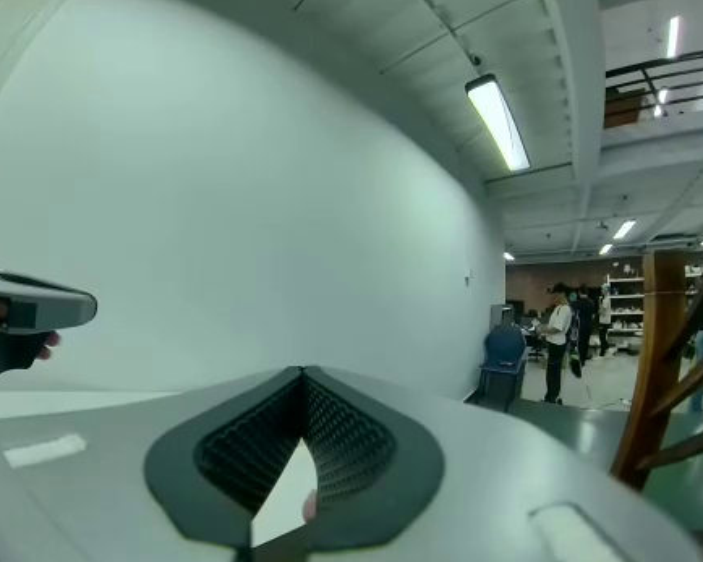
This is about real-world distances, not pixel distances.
**Checking: how far is the spot at (x=157, y=340) from the spot at (x=237, y=188)? Reply in plain English.**
My estimate is 21.0 inches.

**What distance is the spot at (x=468, y=89) from the camera at? Reply in plain English.**
Its depth is about 42.9 inches.

**From this vantage point, how far off is the spot at (x=298, y=148)? Reply in plain English.**
I'd estimate 35.1 inches.

